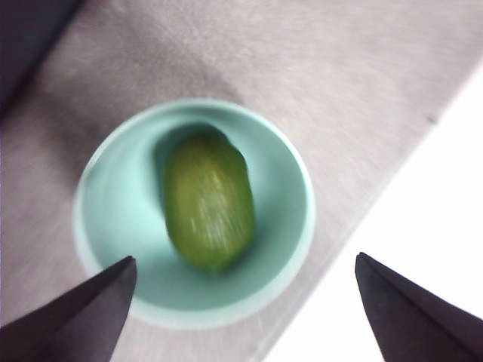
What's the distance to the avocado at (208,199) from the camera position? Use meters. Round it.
0.18 meters
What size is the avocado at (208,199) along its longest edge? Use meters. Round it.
0.09 meters
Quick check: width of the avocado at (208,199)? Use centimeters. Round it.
5 centimeters
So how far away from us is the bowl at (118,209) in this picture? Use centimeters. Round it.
20 centimeters
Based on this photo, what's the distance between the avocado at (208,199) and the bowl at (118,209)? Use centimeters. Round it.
6 centimeters
